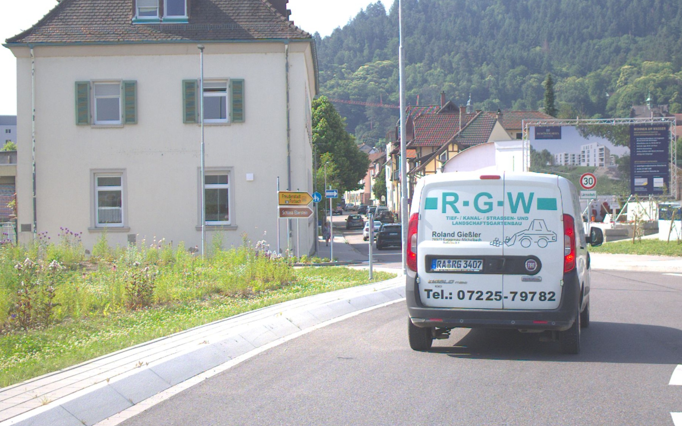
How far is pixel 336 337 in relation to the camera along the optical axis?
14.6 meters

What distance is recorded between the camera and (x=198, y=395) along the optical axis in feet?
33.0

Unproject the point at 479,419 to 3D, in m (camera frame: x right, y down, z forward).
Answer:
(0.98, 1.45, 9.03)

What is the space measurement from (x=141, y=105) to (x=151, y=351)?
3907cm

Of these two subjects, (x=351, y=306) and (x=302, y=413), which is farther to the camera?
(x=351, y=306)

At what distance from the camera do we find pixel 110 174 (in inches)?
1987

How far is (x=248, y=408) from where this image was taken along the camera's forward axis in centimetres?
942

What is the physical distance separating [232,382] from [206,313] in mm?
6223

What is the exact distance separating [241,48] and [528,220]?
38.8 meters

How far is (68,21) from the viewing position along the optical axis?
166 feet

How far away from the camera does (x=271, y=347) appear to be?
44.5ft

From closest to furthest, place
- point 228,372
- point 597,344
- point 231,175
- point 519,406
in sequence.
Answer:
point 519,406
point 228,372
point 597,344
point 231,175

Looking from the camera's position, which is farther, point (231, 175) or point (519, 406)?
point (231, 175)

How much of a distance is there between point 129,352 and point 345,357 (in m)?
2.20

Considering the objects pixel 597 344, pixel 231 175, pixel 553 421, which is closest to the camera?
pixel 553 421

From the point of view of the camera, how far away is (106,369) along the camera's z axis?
10600 mm

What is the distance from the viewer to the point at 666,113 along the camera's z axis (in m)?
55.1

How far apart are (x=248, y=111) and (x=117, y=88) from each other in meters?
5.27

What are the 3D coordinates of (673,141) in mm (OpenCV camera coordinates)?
(14375, -3056, 55150)

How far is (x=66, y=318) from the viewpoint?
16.1 metres

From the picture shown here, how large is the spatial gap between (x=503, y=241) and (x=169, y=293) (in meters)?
8.15

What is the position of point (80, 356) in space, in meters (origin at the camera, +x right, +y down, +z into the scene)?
(-2.49, 1.36, 12.20)

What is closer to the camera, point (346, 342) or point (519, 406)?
point (519, 406)
